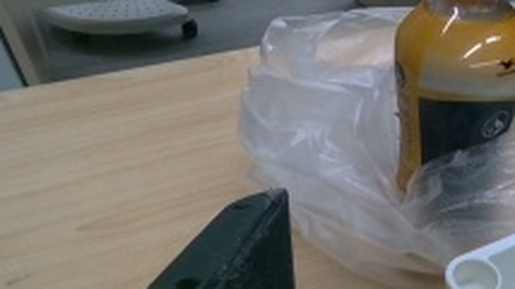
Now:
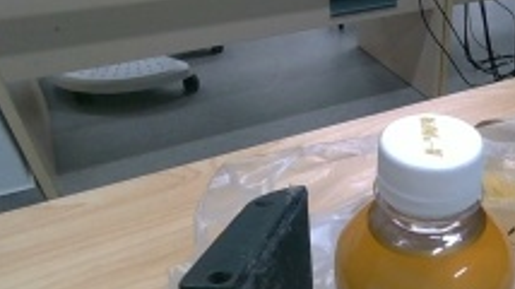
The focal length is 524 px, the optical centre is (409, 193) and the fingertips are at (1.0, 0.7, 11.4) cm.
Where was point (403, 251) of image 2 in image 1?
[453, 19]
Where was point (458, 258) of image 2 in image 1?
[493, 27]
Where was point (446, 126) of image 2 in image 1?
out of view
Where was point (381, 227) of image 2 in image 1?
[436, 5]
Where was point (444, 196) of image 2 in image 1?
out of view
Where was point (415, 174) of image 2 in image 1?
out of view
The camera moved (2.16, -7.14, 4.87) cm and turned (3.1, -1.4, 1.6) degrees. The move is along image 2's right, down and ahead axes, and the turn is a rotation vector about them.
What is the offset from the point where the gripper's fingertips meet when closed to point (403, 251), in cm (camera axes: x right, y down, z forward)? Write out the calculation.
Same point in image 1: (453, 19)
Lens distortion: small
Without the rotation = (453, 19) rotated by (-3.1, 1.4, -1.6) degrees = (461, 48)
Shift in y = 48 − 251 = -203 px
Pixels from centre = 48 − 193 = -145 px
Depth = (focal length × move down − pixels from centre × move ahead) ÷ shift = (524 × (-7.14) − (-145) × 4.87) ÷ (-203) = (-3741.36 − (-706.15)) ÷ (-203) = -3035.21 ÷ (-203) = 15.0 cm
Right of the camera = (x − centre x) × depth ÷ focal length = (403 − 409) × 15.0 ÷ 524 = -0.2 cm
Down from the camera = (y − centre y) × depth ÷ focal length = (251 − 193) × 15.0 ÷ 524 = 1.7 cm
From the fingertips = (right, down, depth) − fingertips = (-0.2, 1.7, 15.0) − (1.0, 0.7, 11.4) = (-1.2, 1.0, 3.6) cm
Between the fingers? no
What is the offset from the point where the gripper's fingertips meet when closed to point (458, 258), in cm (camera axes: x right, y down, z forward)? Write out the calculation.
Same point in image 1: (493, 27)
Lens distortion: small
Without the rotation = (493, 27) rotated by (-3.1, 1.4, -1.6) degrees = (501, 55)
Shift in y = 55 − 258 = -203 px
Pixels from centre = 55 − 193 = -138 px
Depth = (focal length × move down − pixels from centre × move ahead) ÷ shift = (524 × (-7.14) − (-138) × 4.87) ÷ (-203) = (-3741.36 − (-672.06)) ÷ (-203) = -3069.3 ÷ (-203) = 15.1 cm
Right of the camera = (x − centre x) × depth ÷ focal length = (458 − 409) × 15.1 ÷ 524 = 1.4 cm
Down from the camera = (y − centre y) × depth ÷ focal length = (258 − 193) × 15.1 ÷ 524 = 1.9 cm
From the fingertips = (right, down, depth) − fingertips = (1.4, 1.9, 15.1) − (1.0, 0.7, 11.4) = (0.4, 1.2, 3.7) cm
Between the fingers? no
